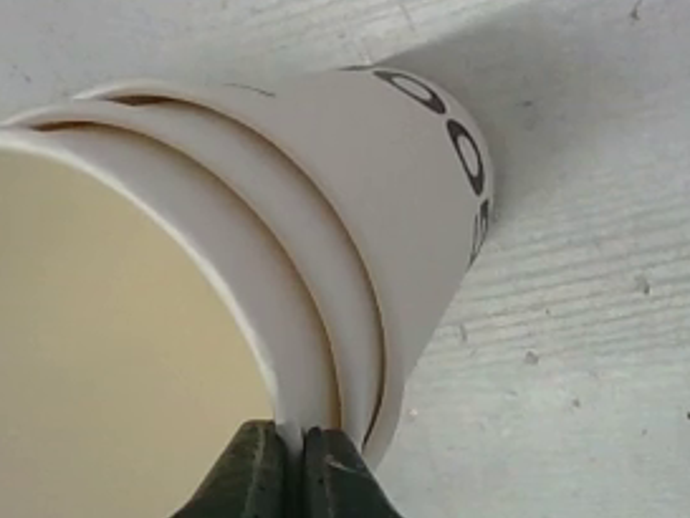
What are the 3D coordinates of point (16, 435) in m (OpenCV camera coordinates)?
(-0.062, 0.034, 0.185)

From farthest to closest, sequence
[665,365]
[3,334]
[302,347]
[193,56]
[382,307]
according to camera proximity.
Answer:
[193,56], [665,365], [3,334], [382,307], [302,347]

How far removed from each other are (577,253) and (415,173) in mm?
81

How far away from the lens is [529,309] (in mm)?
276

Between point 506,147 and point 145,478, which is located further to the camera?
point 506,147

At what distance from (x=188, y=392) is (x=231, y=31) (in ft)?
0.416

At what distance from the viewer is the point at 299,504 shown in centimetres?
13.7

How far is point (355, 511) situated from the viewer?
0.105m

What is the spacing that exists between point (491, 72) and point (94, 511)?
0.489ft

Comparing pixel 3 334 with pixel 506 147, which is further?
pixel 506 147

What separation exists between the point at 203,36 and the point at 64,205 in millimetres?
121

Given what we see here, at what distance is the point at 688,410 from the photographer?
267 millimetres

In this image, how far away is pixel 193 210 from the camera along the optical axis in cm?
13.4

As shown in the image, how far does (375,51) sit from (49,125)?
13.8 cm

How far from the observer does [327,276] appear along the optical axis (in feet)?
0.486

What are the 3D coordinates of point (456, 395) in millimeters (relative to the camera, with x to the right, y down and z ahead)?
(33, 41, 294)

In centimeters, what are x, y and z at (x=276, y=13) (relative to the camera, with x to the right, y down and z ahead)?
(-1.9, -6.8, 28.0)

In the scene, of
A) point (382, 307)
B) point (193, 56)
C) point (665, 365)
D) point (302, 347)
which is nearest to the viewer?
point (302, 347)

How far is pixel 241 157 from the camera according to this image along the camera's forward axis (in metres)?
0.147

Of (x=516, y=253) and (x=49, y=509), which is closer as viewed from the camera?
(x=49, y=509)

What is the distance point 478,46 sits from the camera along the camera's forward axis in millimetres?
261

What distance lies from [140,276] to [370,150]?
2.11 inches

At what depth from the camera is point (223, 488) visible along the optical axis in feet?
0.371
